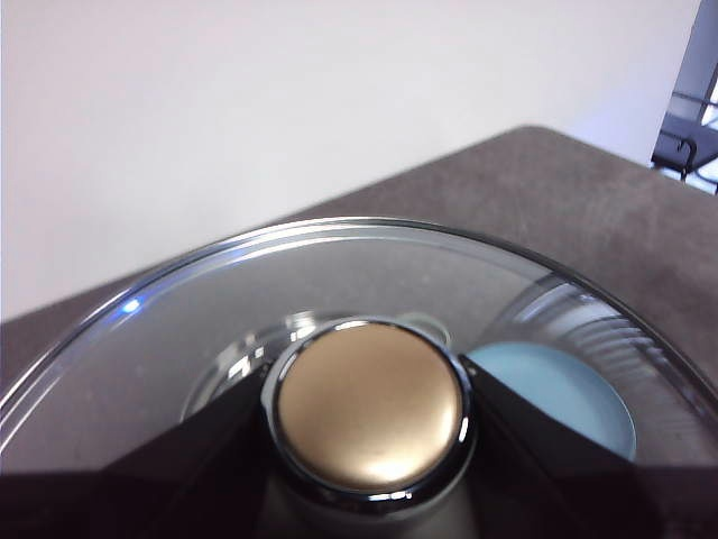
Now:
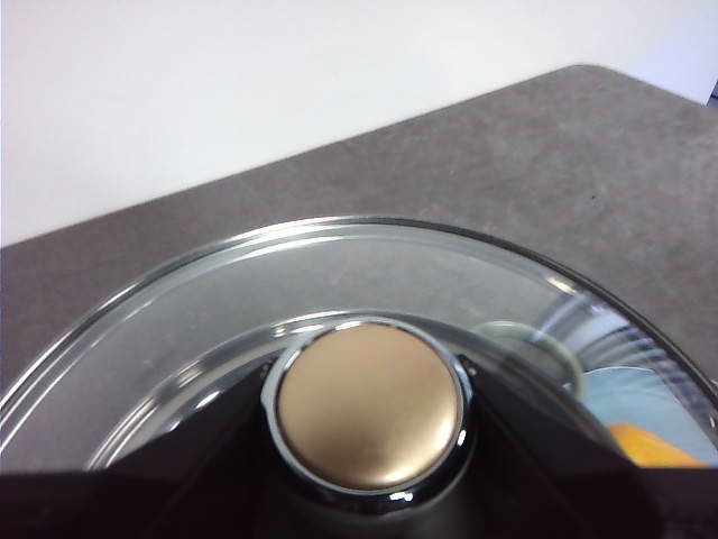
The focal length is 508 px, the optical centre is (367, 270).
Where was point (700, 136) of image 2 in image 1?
[608, 181]
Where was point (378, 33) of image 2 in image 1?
[356, 121]
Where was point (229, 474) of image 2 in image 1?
on the gripper
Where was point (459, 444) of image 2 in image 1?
moved
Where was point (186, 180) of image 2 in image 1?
[222, 233]
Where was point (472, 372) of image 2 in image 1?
on the gripper
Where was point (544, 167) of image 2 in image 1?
[483, 212]
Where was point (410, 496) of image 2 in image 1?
moved
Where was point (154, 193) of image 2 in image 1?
[200, 244]
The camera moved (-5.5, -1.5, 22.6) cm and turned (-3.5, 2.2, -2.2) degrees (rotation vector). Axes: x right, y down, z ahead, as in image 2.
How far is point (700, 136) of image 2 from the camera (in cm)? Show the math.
In image 1: (608, 181)
Lens distortion: small
Without the rotation = (608, 181) rotated by (3.5, -2.2, 2.2) degrees = (591, 159)
Shift in x = 591 - 700 = -109 px
Pixels from centre = 591 - 367 = 224 px
Depth = (focal length · move right - pixels from centre · move ahead) / shift = (508 · (-5.5) - 224 · 22.6) / (-109) = (-2794 - 5062.4) / (-109) = -7856.4 / (-109) = 72.1 cm
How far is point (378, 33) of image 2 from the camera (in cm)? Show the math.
In image 1: (356, 121)
Lens distortion: small
Without the rotation = (356, 121) rotated by (3.5, -2.2, 2.2) degrees = (342, 86)
Shift in y = 86 - 33 = 53 px
Pixels from centre = 86 - 270 = -184 px
Depth = (focal length · move down - pixels from centre · move ahead) / shift = (508 · (-1.5) - (-184) · 22.6) / 53 = (-762 - (-4158.4)) / 53 = 3396.4 / 53 = 64.1 cm
